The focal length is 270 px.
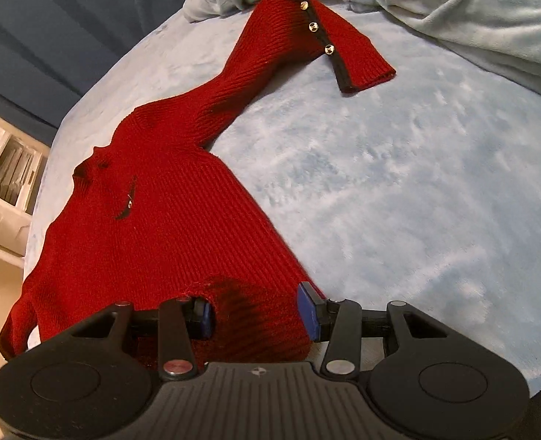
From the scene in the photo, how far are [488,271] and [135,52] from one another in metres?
1.248

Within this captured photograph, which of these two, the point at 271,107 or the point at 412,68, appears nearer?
the point at 412,68

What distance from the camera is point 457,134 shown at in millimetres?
205

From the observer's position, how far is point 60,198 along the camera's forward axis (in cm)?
57.9

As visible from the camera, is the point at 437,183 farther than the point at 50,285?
No

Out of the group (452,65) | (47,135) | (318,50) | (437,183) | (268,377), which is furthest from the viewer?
(47,135)

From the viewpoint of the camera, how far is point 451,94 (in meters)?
0.221

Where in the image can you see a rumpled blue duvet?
(465, 15)

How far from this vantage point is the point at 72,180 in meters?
0.586

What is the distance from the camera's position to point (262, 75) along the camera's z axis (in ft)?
1.004

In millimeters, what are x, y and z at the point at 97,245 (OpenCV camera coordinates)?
(-255, 37, 348)

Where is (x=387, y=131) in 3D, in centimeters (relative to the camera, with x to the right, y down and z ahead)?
(11.3, -8.5, 24.0)

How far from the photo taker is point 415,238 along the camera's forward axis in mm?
191

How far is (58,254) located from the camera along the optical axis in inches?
15.40

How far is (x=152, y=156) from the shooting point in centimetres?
35.3

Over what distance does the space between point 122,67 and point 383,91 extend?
103.9 cm

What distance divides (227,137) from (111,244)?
0.214 metres

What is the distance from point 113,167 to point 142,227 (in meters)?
0.157
